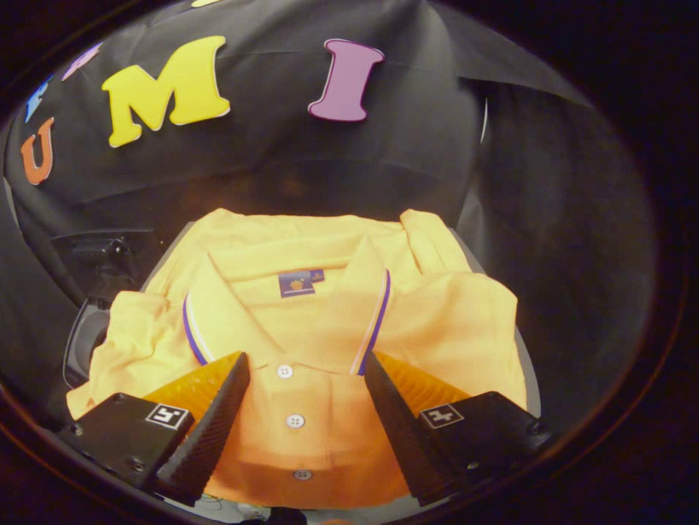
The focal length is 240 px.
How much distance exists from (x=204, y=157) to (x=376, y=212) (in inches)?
19.38

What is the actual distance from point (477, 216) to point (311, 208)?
46.8 cm

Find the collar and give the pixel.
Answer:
(373, 329)

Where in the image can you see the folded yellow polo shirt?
(318,321)

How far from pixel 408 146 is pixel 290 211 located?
1.234 ft

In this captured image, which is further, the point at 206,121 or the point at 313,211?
the point at 313,211

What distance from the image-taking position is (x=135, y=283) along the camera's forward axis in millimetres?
296

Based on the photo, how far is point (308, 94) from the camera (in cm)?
38.1

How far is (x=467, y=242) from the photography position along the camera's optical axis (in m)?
0.63

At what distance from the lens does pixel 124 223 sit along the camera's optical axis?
467 millimetres

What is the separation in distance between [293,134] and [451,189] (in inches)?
17.93

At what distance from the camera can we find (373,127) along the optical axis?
1.538 feet

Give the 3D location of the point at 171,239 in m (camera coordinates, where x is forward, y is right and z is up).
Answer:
(0.570, -0.544, 0.085)

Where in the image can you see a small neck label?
(298, 283)

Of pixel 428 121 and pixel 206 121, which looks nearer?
pixel 206 121

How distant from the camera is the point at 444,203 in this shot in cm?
63.4

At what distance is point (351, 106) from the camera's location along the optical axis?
420mm

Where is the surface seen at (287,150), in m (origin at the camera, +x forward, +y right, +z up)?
(0.484, -0.137, 0.307)

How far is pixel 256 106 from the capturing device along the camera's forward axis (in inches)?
14.72

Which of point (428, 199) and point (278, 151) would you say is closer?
point (278, 151)
